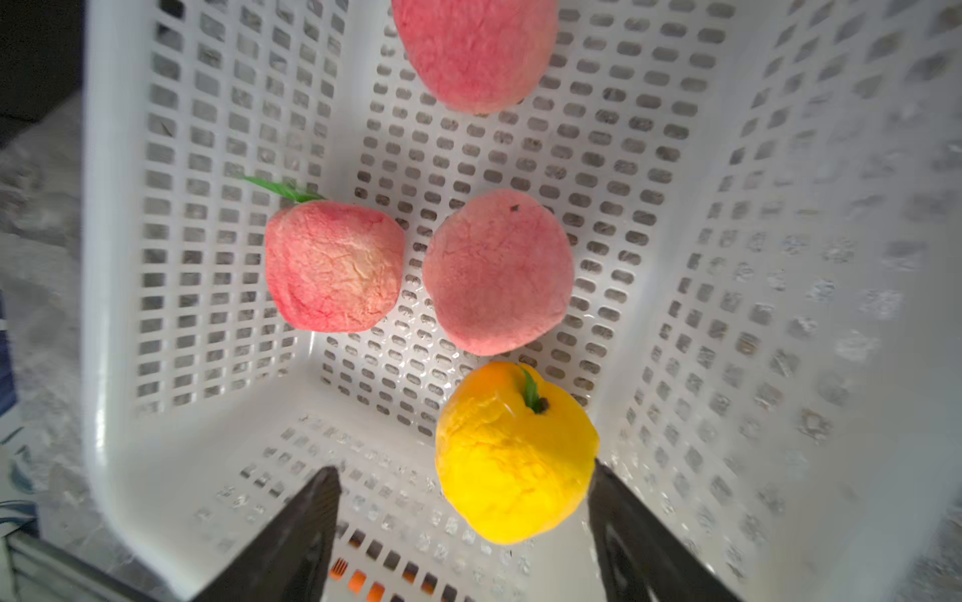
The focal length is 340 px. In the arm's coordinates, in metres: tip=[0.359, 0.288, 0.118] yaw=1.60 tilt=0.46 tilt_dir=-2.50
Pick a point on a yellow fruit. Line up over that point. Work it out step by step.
Yellow fruit: at (515, 453)
Spot straight below the gripper: (498, 416)
Error right in the image ~ 0.008 m
Error up in the image ~ -0.011 m
Image right, in the arm's axes = (cos(yaw), sin(yaw)) = (cos(1.60), sin(1.60)) = (-0.029, 1.000)
Image up, in the arm's axes = (-sin(yaw), cos(yaw)) = (-1.000, -0.029)
Move = error right * image right + error up * image up = 0.008 * (-0.029, 1.000) + (-0.011) * (-1.000, -0.029) = (0.011, 0.008) m
Target = tip + move = (0.359, 0.288) + (0.011, 0.008) = (0.370, 0.296) m
Length of the move = sqrt(0.011**2 + 0.008**2) = 0.014 m
Already lined up (within 0.02 m)? 0.014 < 0.02, so yes
